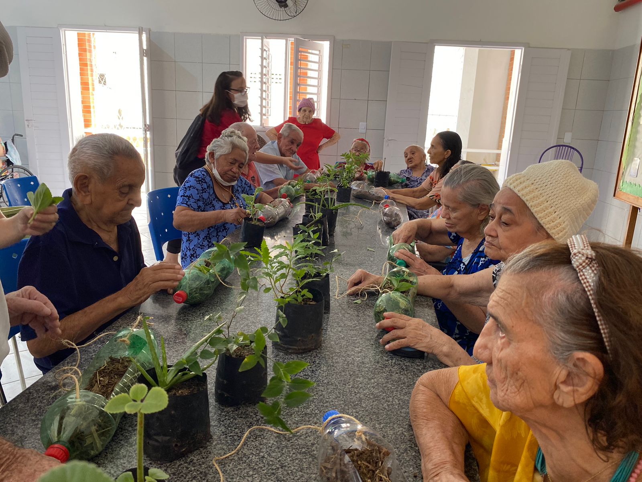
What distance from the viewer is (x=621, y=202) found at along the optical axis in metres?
5.26

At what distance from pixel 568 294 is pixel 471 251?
4.25 ft

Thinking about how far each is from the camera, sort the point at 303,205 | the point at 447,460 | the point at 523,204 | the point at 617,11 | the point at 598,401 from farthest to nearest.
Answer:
the point at 617,11, the point at 303,205, the point at 523,204, the point at 447,460, the point at 598,401

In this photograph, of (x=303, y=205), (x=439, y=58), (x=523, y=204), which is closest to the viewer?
(x=523, y=204)

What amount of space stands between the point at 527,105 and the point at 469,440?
575cm

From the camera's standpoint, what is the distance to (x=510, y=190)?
1.41 meters

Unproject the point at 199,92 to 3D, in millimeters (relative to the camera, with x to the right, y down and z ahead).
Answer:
(-1619, -1966, 5969)

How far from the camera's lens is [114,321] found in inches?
51.3

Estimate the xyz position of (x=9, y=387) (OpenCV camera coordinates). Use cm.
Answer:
(-162, 76, 233)

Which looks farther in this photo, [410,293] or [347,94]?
[347,94]

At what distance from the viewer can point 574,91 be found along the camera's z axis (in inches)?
225

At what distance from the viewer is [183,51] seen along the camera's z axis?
5.79 metres

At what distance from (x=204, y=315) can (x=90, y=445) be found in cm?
58

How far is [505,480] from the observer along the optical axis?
812 mm

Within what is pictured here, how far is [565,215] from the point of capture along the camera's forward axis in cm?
131

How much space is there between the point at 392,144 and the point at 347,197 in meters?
3.05

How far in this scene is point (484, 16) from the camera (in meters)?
5.58

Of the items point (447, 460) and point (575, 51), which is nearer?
point (447, 460)

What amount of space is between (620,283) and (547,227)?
774 millimetres

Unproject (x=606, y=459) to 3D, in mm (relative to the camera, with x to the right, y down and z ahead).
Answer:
(418, 320, 657)

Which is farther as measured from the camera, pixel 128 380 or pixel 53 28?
pixel 53 28

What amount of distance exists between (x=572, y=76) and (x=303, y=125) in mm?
3526

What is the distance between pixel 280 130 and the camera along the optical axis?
4164mm
